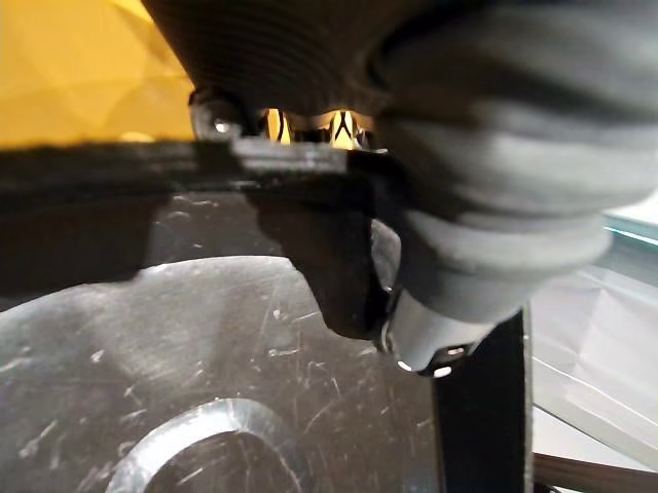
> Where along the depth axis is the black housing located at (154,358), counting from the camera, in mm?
85
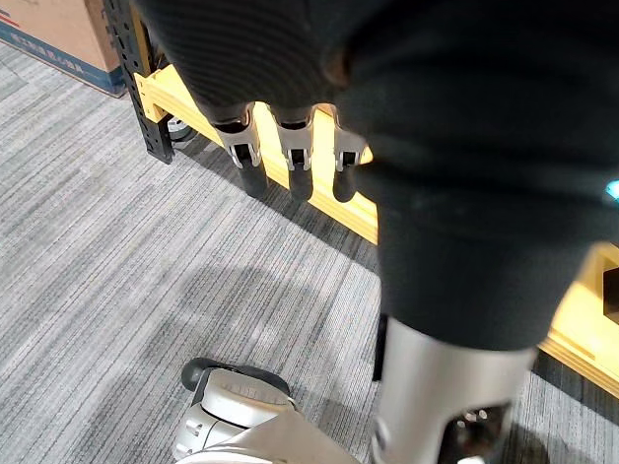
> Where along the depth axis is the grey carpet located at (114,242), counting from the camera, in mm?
574
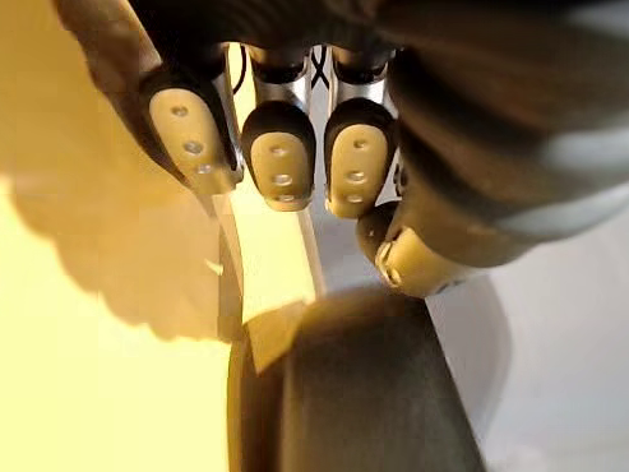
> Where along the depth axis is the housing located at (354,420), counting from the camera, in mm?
116
